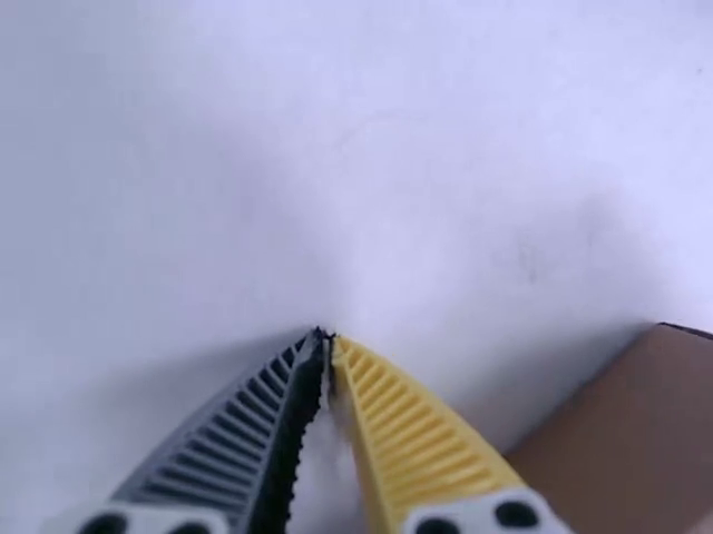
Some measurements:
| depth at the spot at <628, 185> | 145 millimetres. |
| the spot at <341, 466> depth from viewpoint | 148 millimetres. |
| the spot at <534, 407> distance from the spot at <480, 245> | 53 millimetres. |
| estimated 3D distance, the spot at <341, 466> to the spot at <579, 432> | 69 millimetres. |
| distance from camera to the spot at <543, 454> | 147 millimetres. |
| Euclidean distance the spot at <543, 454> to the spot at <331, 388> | 66 millimetres. |
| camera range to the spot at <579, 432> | 143 millimetres. |
